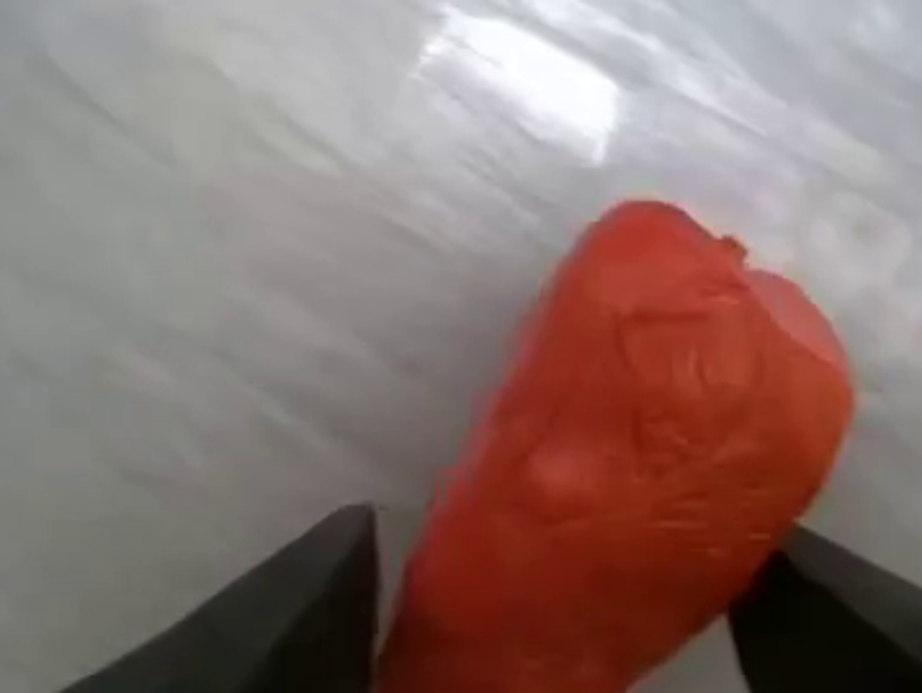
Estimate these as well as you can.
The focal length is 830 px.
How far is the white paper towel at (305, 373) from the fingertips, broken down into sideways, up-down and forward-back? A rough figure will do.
White paper towel not visible
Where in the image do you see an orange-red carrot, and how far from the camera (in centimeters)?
(603, 526), 8 cm
